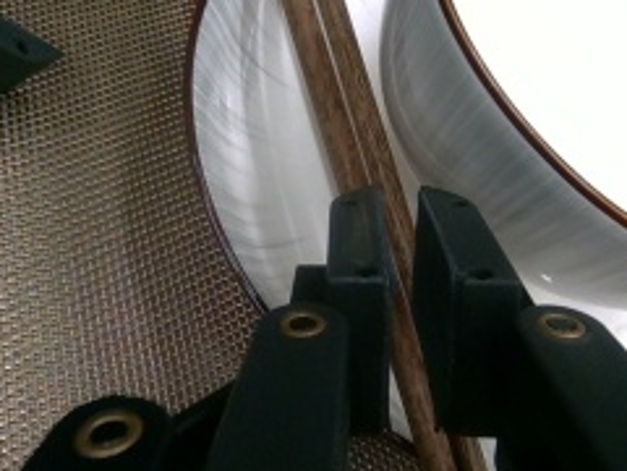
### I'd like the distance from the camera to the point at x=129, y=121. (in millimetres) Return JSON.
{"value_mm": 152}

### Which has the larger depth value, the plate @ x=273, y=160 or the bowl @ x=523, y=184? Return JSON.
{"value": "plate"}

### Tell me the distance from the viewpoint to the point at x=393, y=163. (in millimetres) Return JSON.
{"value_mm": 115}

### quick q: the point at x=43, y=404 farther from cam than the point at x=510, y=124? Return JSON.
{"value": true}

